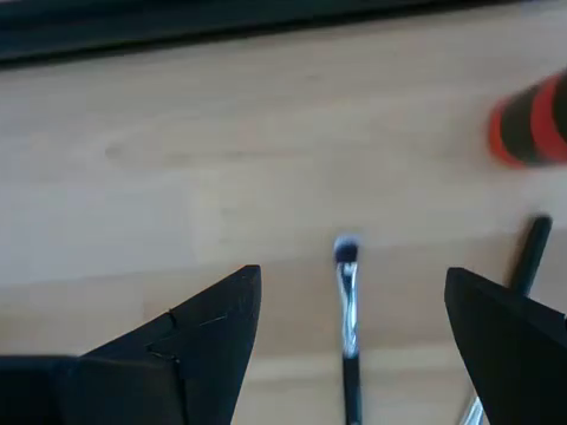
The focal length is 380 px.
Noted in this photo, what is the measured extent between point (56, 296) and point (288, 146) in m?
0.131

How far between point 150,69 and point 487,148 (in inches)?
5.98

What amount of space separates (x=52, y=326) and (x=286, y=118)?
0.148 m

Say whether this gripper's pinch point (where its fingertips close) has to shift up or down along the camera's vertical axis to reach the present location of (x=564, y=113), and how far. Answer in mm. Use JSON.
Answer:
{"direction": "up", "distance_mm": 48}

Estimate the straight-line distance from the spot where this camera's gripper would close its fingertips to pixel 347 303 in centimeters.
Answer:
6.7

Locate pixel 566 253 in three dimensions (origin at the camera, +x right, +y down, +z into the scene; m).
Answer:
(0.125, 0.018, 0.158)

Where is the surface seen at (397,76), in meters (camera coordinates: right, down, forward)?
(0.049, -0.059, 0.161)

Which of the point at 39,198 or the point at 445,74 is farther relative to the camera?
the point at 39,198

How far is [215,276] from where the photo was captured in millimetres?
178

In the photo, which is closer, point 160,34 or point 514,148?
point 514,148

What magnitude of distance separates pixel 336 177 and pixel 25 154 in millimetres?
143

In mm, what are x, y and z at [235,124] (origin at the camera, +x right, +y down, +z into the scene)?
(-21, -39, 172)

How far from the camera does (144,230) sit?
0.593 ft

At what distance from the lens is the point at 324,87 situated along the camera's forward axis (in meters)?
0.166

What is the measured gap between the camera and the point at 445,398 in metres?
0.169

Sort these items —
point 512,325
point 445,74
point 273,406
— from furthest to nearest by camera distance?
point 273,406 > point 445,74 > point 512,325

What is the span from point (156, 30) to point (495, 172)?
15.7 centimetres

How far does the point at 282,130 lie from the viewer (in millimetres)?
169

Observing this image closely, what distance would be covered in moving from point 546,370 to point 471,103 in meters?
0.127

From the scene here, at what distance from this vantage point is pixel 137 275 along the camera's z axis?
0.183 m

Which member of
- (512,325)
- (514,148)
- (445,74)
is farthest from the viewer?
(445,74)

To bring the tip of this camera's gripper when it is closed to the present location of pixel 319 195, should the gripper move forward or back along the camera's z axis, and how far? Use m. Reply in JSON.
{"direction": "forward", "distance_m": 0.061}

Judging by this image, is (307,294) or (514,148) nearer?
(514,148)

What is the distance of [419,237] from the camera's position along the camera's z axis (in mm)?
165

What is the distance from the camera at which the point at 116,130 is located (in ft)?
0.586

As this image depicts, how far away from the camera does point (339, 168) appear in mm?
167

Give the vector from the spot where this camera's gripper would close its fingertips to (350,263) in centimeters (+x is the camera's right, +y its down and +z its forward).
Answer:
(1.0, 0.3, 6.1)
